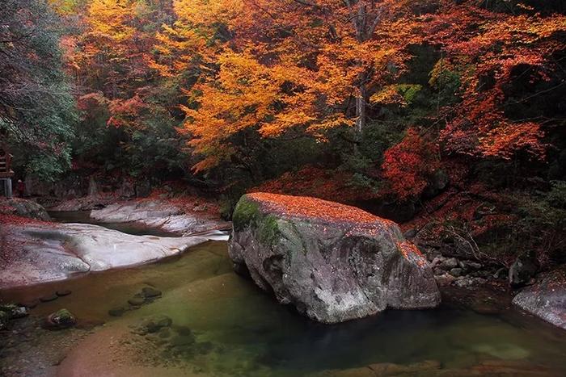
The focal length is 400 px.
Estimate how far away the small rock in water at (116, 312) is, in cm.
863.3
